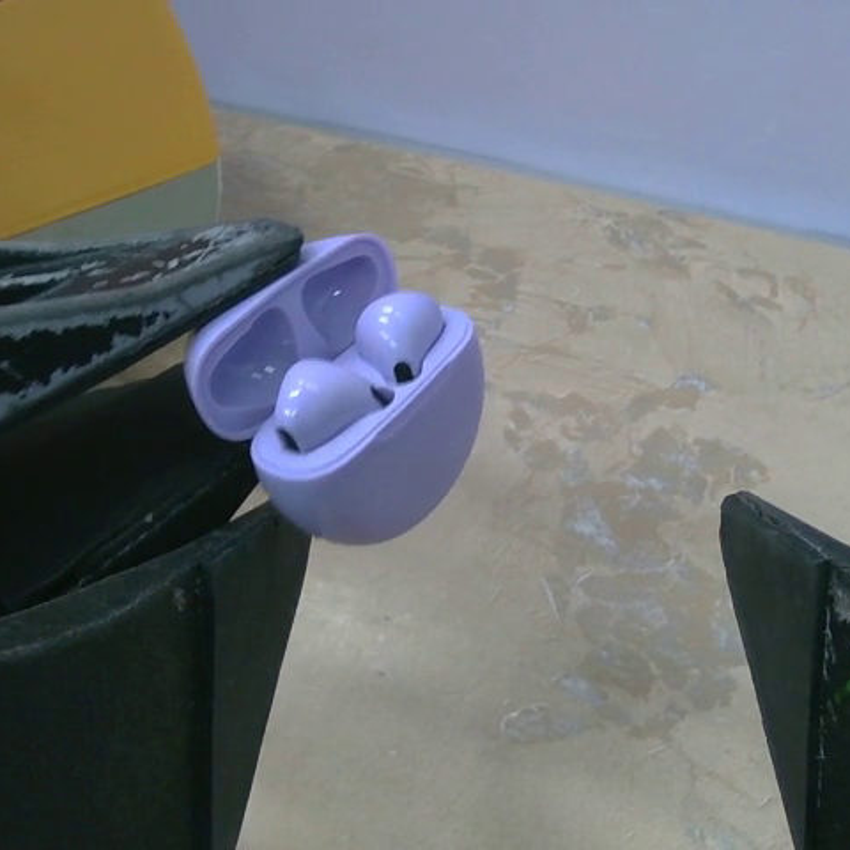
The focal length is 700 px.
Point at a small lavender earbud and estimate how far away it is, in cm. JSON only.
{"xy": [402, 323], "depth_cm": 11.9}
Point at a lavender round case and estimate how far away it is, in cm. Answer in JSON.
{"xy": [367, 486], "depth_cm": 11.3}
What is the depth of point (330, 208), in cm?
45.3
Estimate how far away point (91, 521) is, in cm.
11.1
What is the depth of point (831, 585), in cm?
9.8
